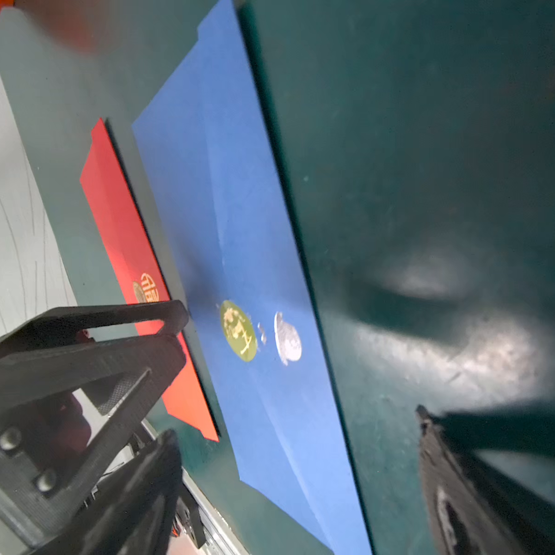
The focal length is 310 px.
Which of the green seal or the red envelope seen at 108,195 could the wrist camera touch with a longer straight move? the red envelope
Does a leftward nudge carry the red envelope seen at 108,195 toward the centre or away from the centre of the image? away from the centre
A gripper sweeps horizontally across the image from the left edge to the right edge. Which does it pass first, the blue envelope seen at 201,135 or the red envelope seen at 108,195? the red envelope
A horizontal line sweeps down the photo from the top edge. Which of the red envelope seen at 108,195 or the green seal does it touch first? the red envelope
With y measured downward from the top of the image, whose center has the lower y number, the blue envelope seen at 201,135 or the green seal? the blue envelope
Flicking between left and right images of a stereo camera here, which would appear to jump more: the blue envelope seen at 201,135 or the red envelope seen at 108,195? the blue envelope
